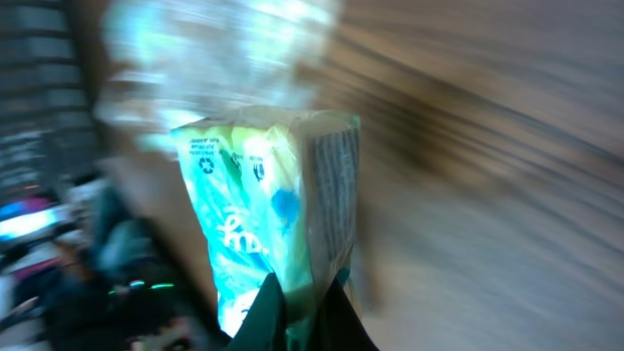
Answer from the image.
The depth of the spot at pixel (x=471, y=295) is 124 mm.
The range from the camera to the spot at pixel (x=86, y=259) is 461 mm.
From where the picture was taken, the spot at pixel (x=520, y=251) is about 105 mm away.
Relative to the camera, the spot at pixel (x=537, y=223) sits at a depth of 99 mm.
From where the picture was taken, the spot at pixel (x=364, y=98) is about 131 mm away.
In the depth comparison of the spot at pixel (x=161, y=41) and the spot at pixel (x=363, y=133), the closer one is the spot at pixel (x=363, y=133).
